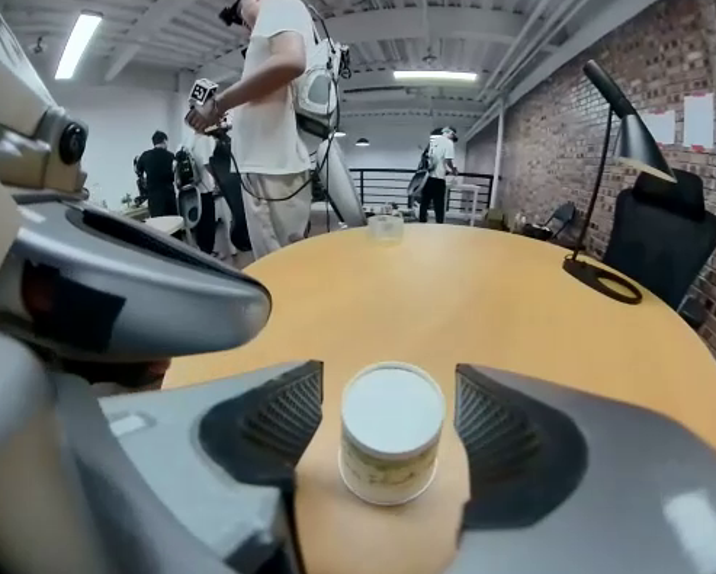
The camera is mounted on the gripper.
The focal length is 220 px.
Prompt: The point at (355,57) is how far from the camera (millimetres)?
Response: 2442 millimetres

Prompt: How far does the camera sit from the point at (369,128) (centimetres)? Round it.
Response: 405 centimetres

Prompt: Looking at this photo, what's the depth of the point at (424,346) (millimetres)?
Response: 261 millimetres

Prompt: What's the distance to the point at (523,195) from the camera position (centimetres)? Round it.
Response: 254 centimetres

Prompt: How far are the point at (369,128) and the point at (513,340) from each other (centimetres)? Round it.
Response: 519 centimetres

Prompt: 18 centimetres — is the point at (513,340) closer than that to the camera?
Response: no

